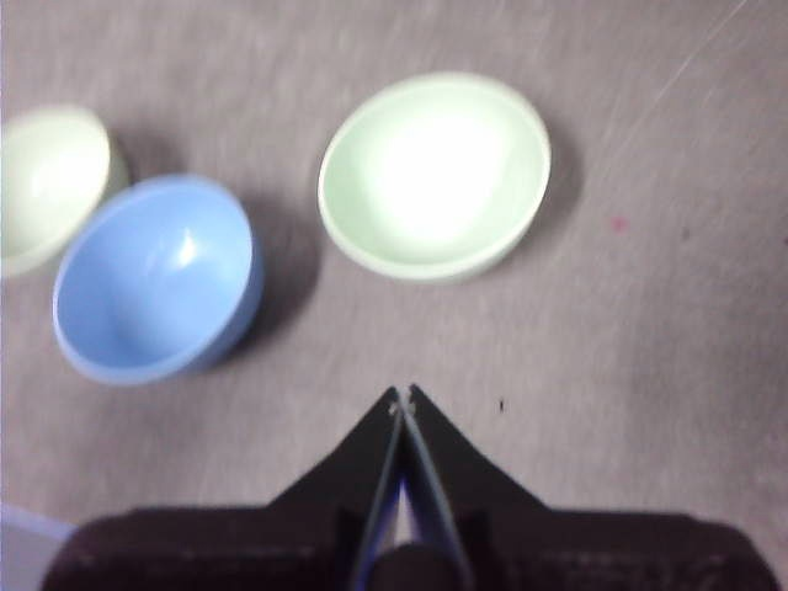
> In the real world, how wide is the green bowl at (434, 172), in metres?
0.138 m
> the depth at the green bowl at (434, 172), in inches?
15.0 in
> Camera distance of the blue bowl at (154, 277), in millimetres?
404 mm
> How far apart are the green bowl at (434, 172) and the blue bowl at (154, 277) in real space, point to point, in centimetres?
21.5 cm
